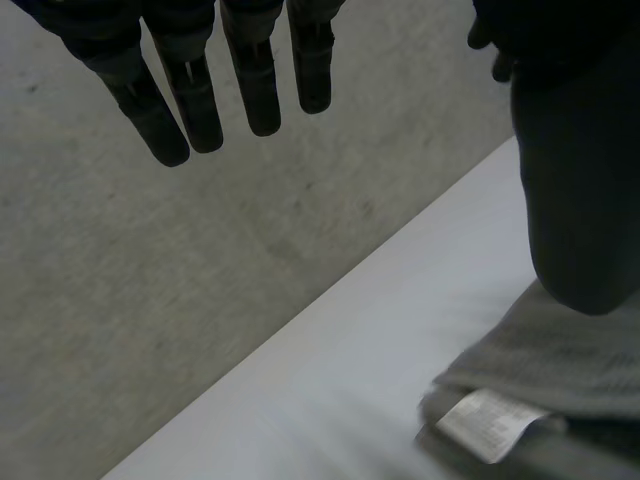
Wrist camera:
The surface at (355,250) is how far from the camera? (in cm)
72.3cm
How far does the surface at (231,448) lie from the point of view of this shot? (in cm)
41.8cm
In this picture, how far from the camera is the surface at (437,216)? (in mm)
703mm
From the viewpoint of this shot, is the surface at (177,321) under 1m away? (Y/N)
Y
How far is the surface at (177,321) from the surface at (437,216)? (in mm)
471mm
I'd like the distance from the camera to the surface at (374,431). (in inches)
12.6in
